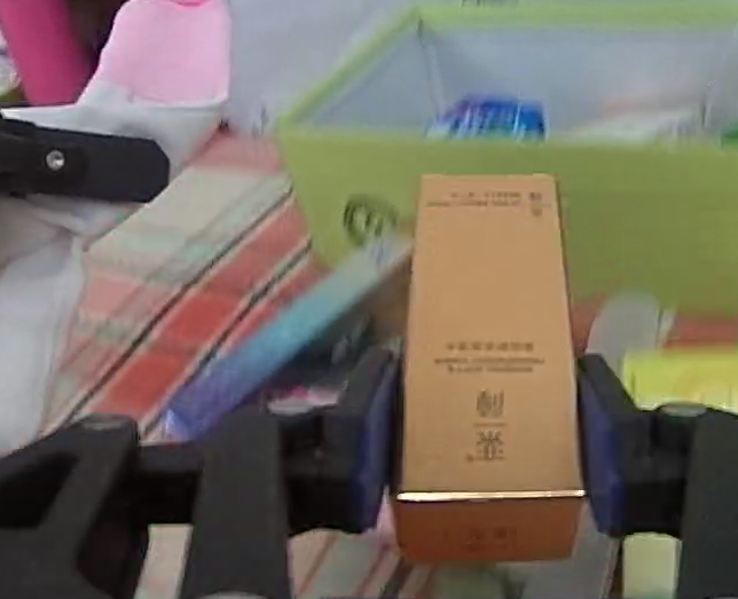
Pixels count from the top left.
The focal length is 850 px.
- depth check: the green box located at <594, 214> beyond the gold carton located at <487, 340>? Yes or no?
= Yes
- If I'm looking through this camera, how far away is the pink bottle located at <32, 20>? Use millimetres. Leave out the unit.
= 633
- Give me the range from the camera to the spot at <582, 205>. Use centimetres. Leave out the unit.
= 35.5
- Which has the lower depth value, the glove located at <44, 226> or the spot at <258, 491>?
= spot at <258, 491>
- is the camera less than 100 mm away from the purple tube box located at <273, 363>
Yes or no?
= No
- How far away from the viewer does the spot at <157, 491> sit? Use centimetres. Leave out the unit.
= 9.4
